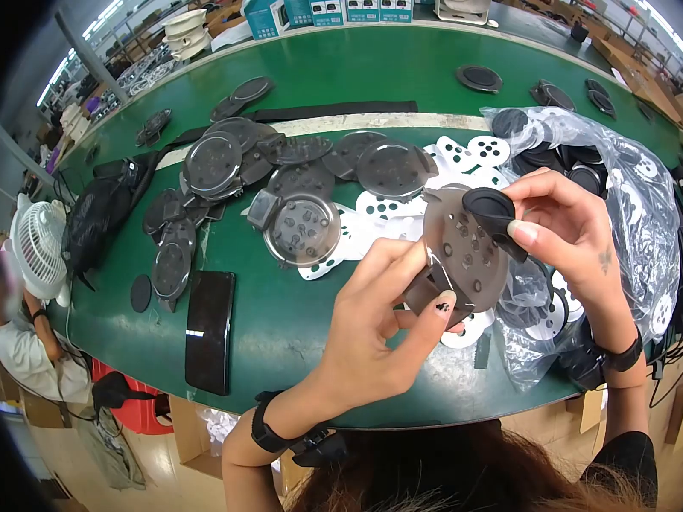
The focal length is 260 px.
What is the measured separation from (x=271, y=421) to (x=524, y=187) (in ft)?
0.885

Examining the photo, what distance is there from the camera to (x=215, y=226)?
346 millimetres

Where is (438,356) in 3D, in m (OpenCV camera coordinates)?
(0.101, 0.108, 0.249)

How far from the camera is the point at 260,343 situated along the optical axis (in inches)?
11.27

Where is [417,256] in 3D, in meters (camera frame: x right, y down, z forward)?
(0.044, 0.000, 0.146)

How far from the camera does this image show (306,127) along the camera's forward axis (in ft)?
1.240

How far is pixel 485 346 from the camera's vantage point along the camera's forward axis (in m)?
0.246

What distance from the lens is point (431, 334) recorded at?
139 millimetres

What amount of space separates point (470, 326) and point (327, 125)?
0.345 metres

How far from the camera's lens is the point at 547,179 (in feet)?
0.421

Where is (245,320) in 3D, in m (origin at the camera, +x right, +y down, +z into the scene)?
(-0.118, 0.077, 0.297)

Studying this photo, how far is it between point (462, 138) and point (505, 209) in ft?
0.761

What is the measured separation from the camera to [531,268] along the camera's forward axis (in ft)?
0.569

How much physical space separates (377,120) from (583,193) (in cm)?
31.7

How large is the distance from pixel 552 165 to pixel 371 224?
0.961ft

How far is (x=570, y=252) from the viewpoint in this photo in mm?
115

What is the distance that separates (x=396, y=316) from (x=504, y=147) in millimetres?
300

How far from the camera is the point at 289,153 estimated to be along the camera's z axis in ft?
1.076
